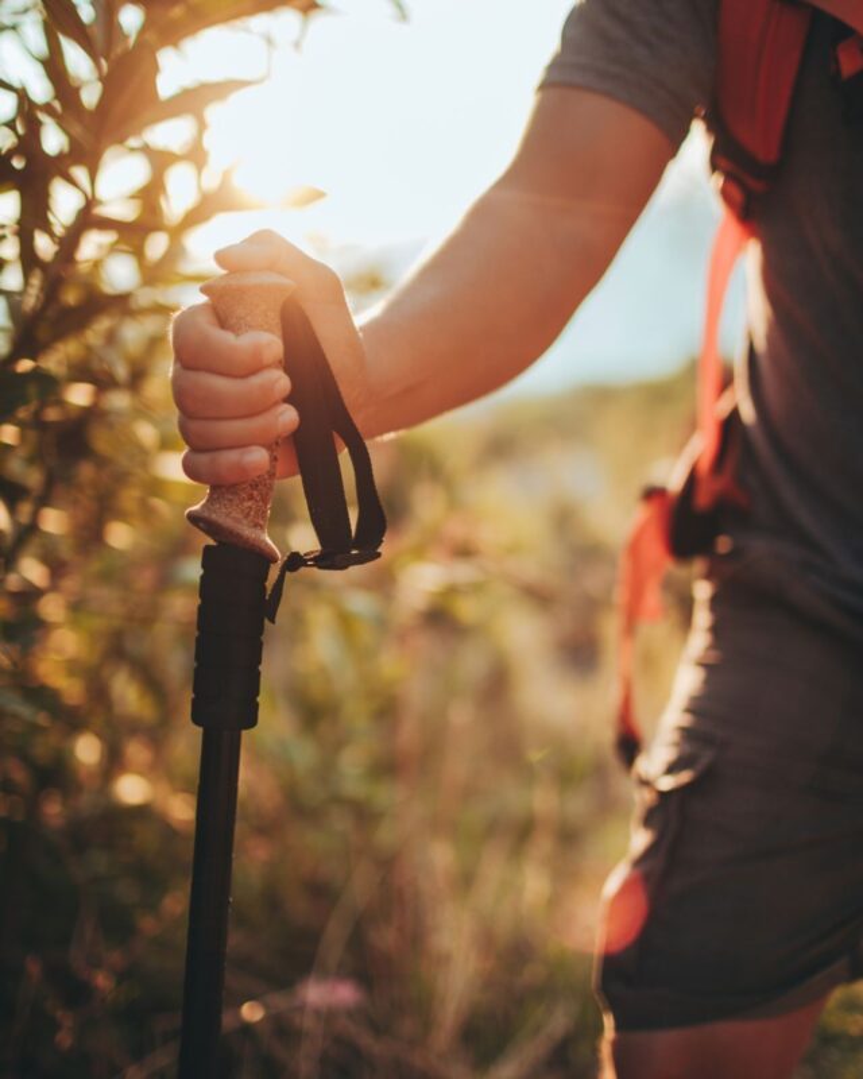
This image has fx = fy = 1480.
Q1. Judge whether the strap loop lies more than 0.43 metres away from the camera.
A1. Yes.

Q2. What's the distance between the spot at (785, 368) and the cork pole grip at (251, 495), in metres?
A2. Close to 0.394 metres.

Q3. In this picture, how far from the camera is the spot at (229, 464), in metres?
A3. It's 0.744 metres away.

Q4. Need depth of the black foam pole grip at (229, 638) from the camera. Use metres.
A4. Its depth is about 0.774 metres.

Q5. How far are the black foam pole grip at (229, 638) and the strap loop at (325, 463) from each other, in metres?
A5. Looks like 0.105 metres.

